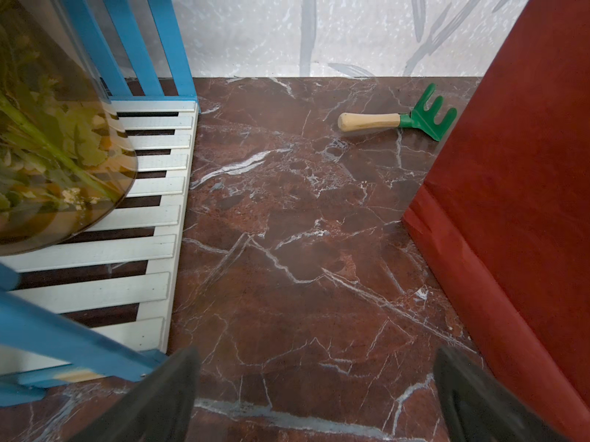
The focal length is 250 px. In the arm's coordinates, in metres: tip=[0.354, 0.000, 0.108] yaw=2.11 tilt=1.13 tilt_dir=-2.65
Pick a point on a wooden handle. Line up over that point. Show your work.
Wooden handle: pixel (352, 122)
Where the gripper would land: (302, 388)
Error right in the picture ≈ 0.057 m
Error up in the picture ≈ 0.269 m
Picture right, in the arm's axes = (cos(yaw), sin(yaw)) = (cos(2.11), sin(2.11)) = (-0.513, 0.858)
Picture up, in the arm's axes = (-sin(yaw), cos(yaw)) = (-0.858, -0.513)
Move = error right × picture right + error up × picture up = 0.057 × (-0.513, 0.858) + 0.269 × (-0.858, -0.513) = (-0.260, -0.089) m
Target = tip + move = (0.354, 0.000) + (-0.260, -0.089) = (0.094, -0.089) m
Distance to move = √((-0.260)² + (-0.089)²) = 0.275 m
Already lined up (within 0.02 m)? 0.275 ≥ 0.02, so no
